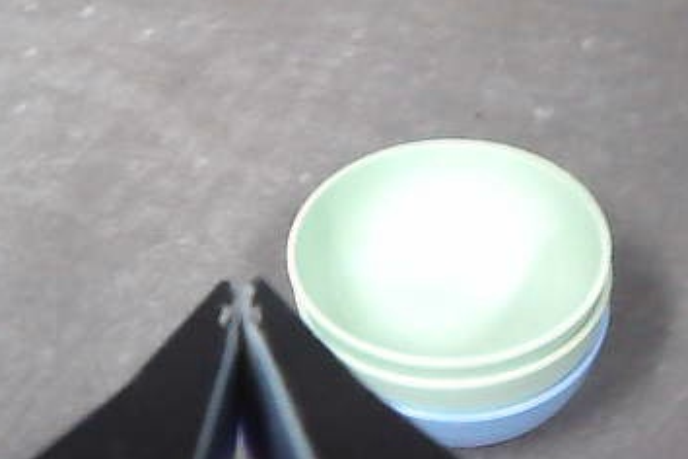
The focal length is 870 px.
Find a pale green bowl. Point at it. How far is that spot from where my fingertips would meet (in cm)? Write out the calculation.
Where the fingertips would meet: at (242, 302), depth ~ 13.4 cm
Pale green bowl: at (449, 257), depth ~ 44.1 cm
Ahead = object depth - fingertip depth = 44.1 - 13.4 = 30.7 cm
Right of the fingertips ~ 10.4 cm
Down from the fingertips ~ 3.7 cm
Total distance = sqrt(ahead**2 + right**2 + down**2) = sqrt(30.7**2 + 10.4**2 + 3.7**2) = 32.6 cm
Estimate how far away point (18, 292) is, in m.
0.522
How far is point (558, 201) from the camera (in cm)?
39.6
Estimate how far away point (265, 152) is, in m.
0.584
